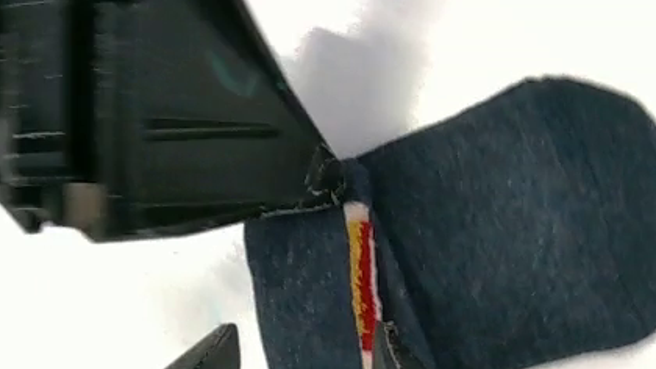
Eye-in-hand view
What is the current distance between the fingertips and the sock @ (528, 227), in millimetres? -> 80 millimetres
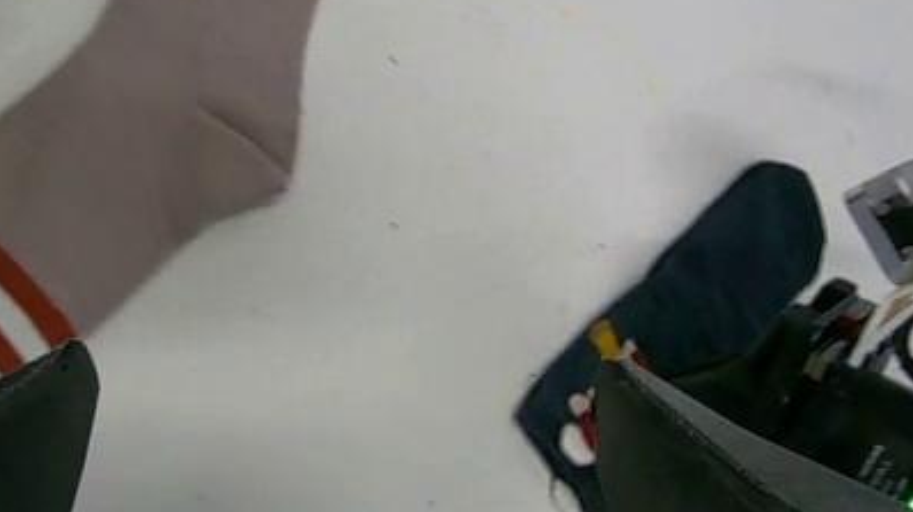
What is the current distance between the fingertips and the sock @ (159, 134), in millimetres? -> 220 millimetres
